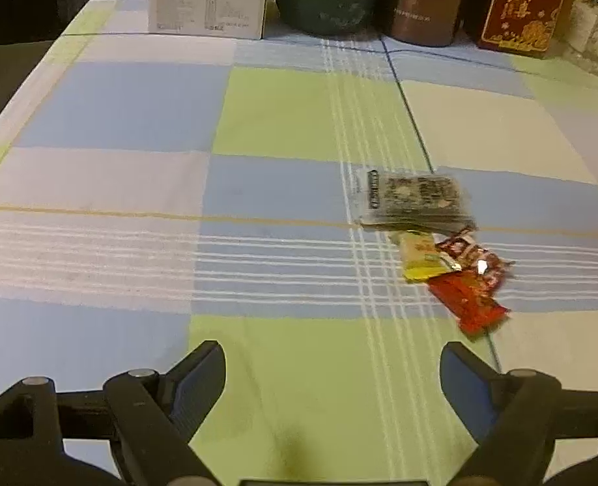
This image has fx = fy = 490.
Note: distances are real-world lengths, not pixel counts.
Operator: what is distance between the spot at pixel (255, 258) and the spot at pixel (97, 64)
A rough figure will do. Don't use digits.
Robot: Thirty centimetres.
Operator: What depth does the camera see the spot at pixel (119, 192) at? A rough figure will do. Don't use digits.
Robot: Thirty-three centimetres.
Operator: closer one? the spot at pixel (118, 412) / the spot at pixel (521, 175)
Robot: The spot at pixel (118, 412).
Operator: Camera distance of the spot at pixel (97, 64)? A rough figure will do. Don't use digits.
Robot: Forty-five centimetres.
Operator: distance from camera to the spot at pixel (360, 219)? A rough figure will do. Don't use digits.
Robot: Thirty-three centimetres.
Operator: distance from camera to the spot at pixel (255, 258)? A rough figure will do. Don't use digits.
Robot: Thirty centimetres.
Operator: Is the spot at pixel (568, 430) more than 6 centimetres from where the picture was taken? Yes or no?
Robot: Yes.
